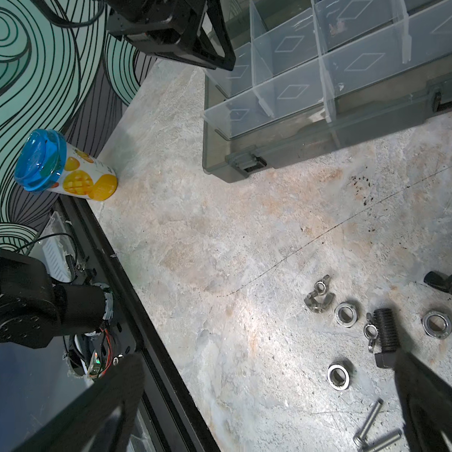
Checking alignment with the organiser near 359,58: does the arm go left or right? The answer is right.
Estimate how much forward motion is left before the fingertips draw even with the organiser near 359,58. Approximately 0.220 metres.
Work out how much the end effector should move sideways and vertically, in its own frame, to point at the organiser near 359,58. Shift 0.092 metres right and 0.111 metres up.
